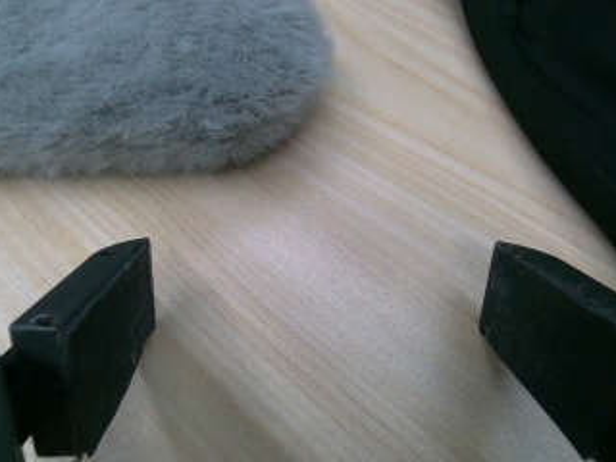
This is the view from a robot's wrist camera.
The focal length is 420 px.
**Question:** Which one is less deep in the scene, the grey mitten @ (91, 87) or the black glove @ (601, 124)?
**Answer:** The closer one is the grey mitten.

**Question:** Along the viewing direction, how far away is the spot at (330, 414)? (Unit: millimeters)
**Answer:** 94 millimeters, roughly.

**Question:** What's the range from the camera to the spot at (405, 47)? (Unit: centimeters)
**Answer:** About 15.6 centimeters.

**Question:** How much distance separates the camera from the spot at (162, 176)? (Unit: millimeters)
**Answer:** Roughly 122 millimeters from the viewpoint.

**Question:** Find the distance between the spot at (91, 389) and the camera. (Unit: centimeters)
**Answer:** It's roughly 6.1 centimeters from the lens.

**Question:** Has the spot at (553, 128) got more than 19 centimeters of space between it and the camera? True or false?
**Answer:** false

